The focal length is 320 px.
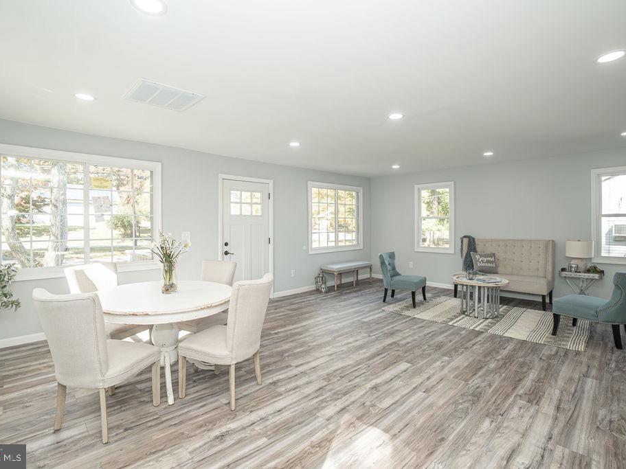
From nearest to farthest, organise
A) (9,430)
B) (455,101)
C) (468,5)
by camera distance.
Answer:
(468,5) < (9,430) < (455,101)

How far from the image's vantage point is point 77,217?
3.91 metres

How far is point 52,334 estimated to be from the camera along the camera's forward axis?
193 centimetres

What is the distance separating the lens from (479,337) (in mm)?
4050

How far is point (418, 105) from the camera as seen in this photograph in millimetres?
3134

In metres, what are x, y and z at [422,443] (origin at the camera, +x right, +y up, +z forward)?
(0.70, -1.35, 2.08)

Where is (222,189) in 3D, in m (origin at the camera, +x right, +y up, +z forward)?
(-1.52, 0.74, 5.25)

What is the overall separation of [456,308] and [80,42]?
5.63m

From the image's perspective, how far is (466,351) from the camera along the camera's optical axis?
11.9ft

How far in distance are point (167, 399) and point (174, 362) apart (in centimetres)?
69

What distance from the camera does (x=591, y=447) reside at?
207 cm

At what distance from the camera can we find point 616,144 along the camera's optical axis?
15.9 ft

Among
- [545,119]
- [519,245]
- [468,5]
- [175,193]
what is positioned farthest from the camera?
[519,245]

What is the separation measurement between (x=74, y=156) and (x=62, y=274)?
1.46 meters

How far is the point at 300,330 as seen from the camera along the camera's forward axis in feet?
13.8

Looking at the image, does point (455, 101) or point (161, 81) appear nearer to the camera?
point (161, 81)

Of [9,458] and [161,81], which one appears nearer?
[9,458]

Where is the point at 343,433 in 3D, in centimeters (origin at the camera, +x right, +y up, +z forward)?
(20, -134, 216)

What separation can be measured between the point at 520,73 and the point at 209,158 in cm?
417

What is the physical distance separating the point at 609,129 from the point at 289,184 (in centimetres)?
469

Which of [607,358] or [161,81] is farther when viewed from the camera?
[607,358]

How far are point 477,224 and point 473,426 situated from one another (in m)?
5.06

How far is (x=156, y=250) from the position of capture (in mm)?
4467
